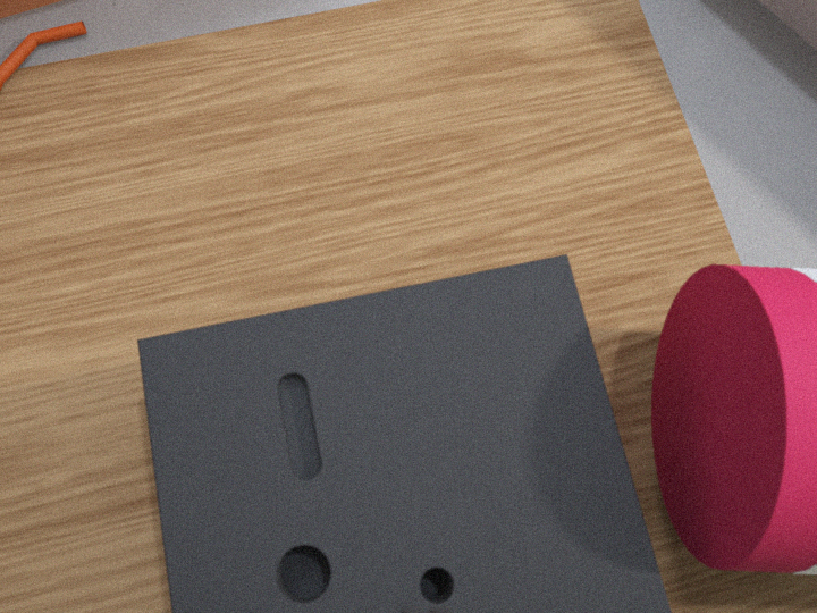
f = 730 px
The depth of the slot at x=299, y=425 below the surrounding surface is 0.3 cm.
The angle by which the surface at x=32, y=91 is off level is 0 deg.
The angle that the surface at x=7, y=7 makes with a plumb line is 0 deg.
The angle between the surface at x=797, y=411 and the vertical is 80 deg.
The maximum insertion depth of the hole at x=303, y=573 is 0.9 cm.
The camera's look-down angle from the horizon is 74 deg.
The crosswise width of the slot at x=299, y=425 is 0.7 cm.
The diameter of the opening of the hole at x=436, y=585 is 0.7 cm.
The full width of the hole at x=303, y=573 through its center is 1.2 cm.
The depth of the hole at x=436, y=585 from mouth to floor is 1.2 cm.
